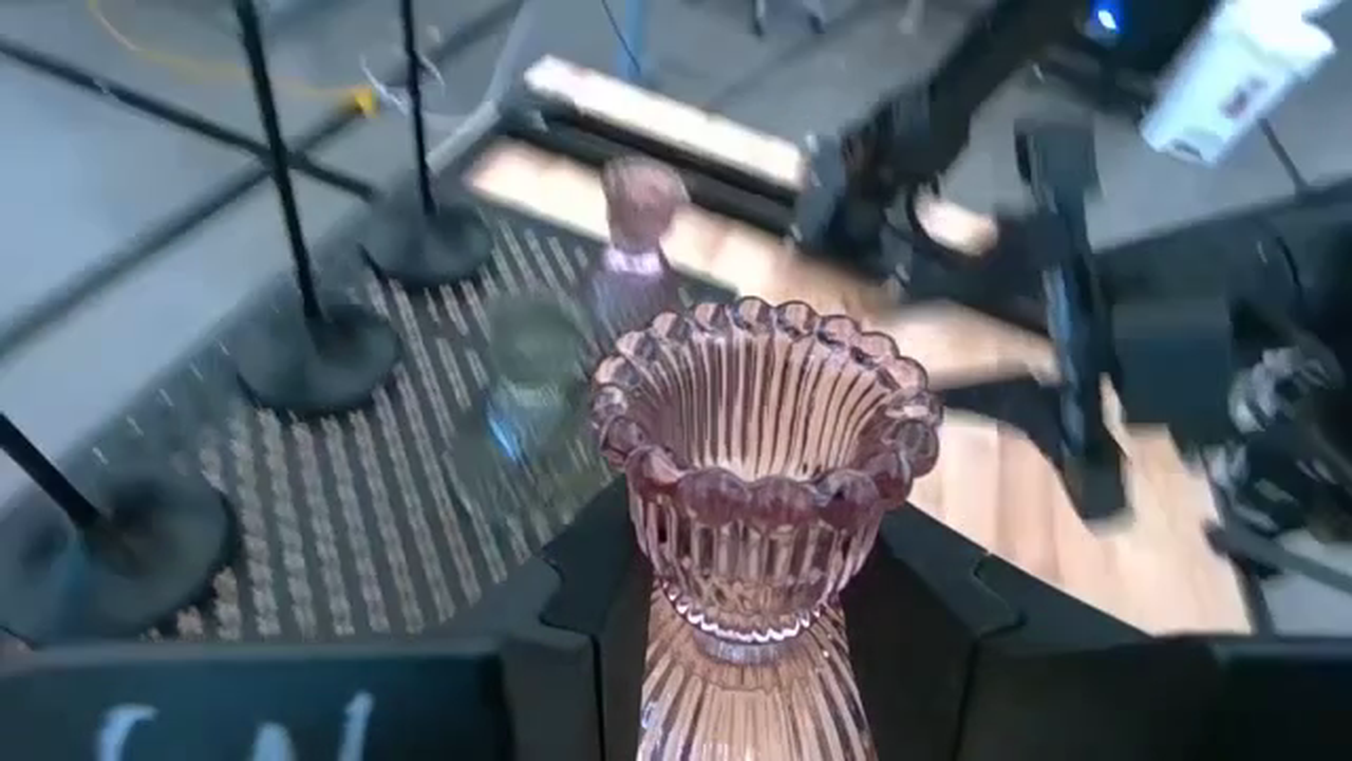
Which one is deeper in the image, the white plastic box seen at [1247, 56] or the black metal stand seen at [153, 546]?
The white plastic box
